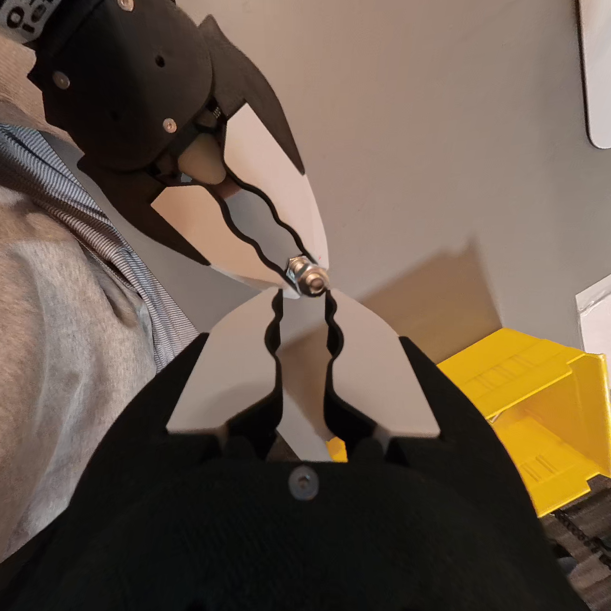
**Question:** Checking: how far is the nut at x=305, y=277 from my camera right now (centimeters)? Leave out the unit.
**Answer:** 13.3

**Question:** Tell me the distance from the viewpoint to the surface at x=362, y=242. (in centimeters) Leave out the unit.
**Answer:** 28.2

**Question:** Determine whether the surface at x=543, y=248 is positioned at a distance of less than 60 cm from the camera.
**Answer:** yes

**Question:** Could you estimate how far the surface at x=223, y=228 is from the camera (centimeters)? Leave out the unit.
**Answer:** 13.6

